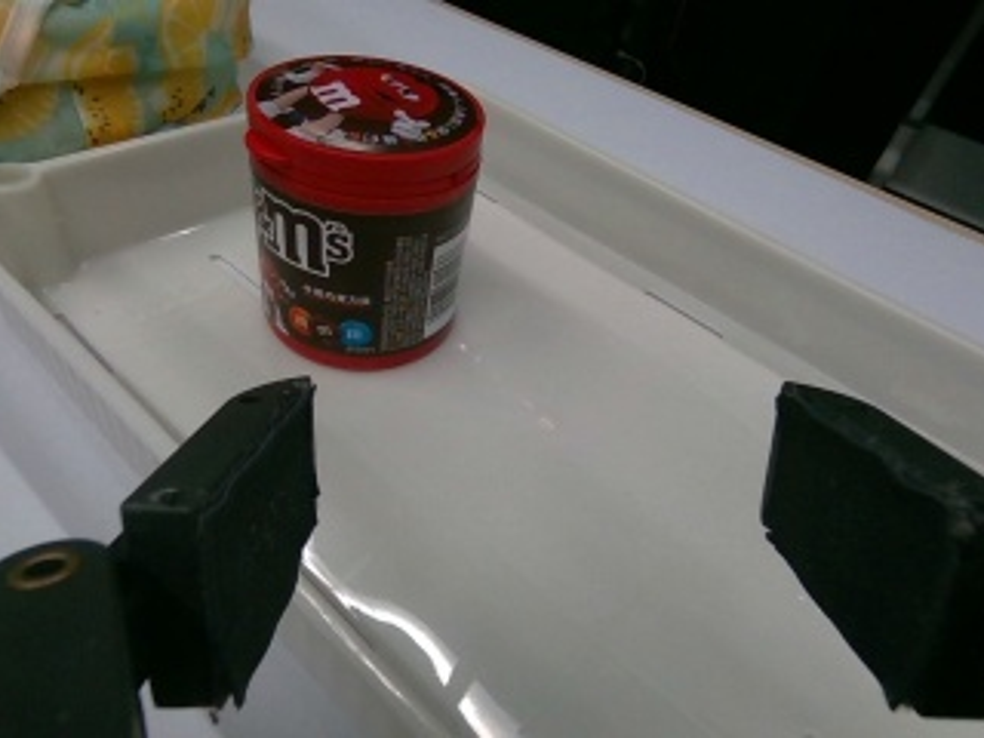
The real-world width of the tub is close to 0.059 meters.
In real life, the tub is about 0.092 meters long.
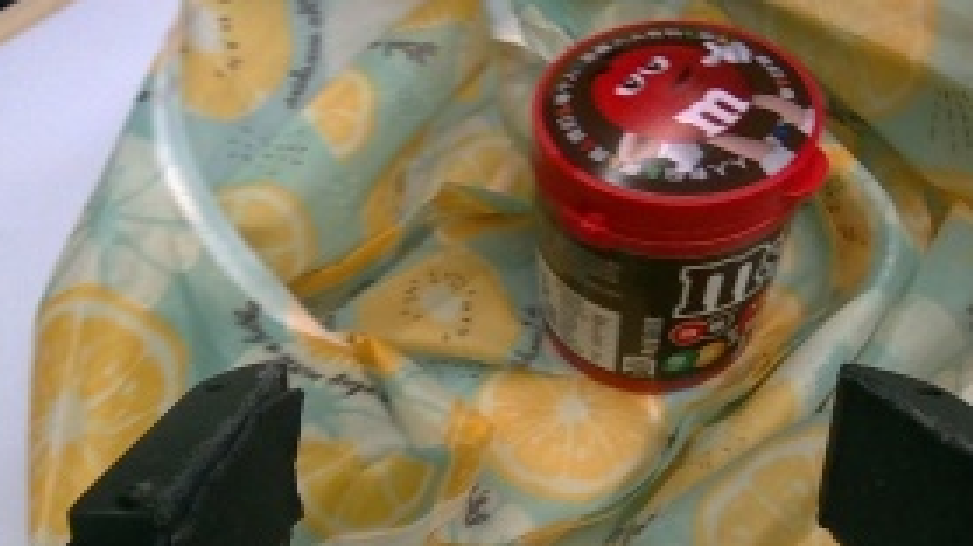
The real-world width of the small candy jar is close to 0.055 meters.
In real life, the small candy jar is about 0.093 meters long.
